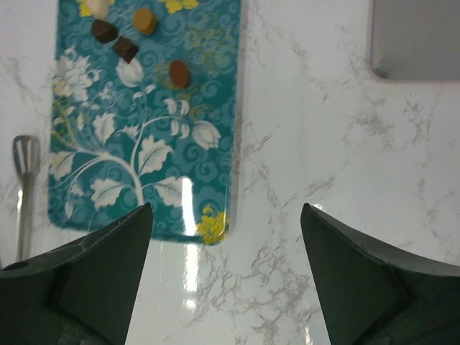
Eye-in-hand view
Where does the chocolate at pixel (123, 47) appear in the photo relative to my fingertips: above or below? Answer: above
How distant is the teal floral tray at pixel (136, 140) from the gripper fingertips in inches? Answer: 10.7 inches
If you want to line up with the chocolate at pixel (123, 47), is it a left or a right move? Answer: left
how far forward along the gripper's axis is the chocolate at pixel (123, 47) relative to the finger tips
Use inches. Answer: 11.3 inches
